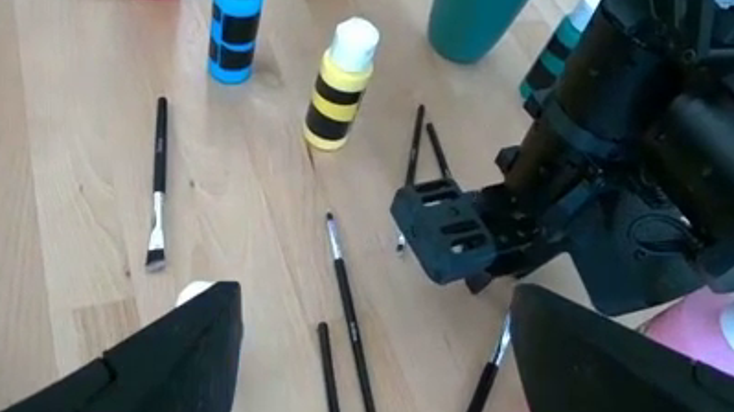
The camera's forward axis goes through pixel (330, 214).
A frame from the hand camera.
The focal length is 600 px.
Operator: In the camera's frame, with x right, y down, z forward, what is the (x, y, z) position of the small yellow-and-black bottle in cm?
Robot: (1.4, -9.0, 37.2)
